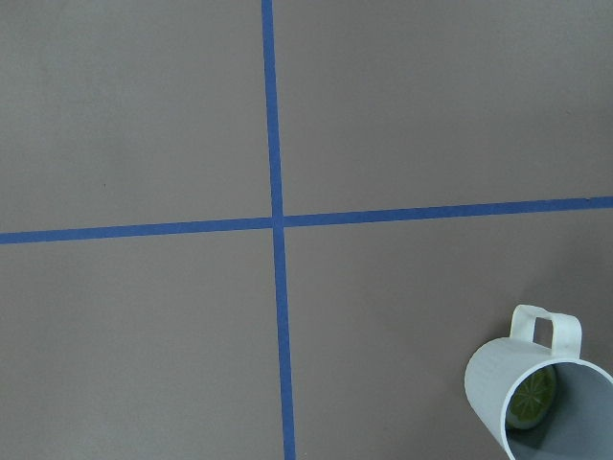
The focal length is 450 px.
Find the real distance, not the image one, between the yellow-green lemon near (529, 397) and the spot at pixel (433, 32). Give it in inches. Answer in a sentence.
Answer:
Measured in 3D, the distance from the yellow-green lemon near (529, 397) to the spot at pixel (433, 32) is 12.5 in.
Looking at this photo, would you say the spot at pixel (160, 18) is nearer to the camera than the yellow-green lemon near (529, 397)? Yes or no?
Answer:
No
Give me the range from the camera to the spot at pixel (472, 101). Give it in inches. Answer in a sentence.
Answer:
In camera coordinates, the spot at pixel (472, 101) has a depth of 15.3 in.
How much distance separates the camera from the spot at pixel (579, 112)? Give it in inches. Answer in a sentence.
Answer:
The spot at pixel (579, 112) is at a depth of 15.1 in.
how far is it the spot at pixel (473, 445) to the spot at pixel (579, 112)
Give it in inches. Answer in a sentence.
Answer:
As the crow flies, the spot at pixel (473, 445) to the spot at pixel (579, 112) is 11.7 in.
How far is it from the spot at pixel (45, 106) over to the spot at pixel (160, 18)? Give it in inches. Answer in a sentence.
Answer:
The estimated distance from the spot at pixel (160, 18) to the spot at pixel (45, 106) is 5.3 in.
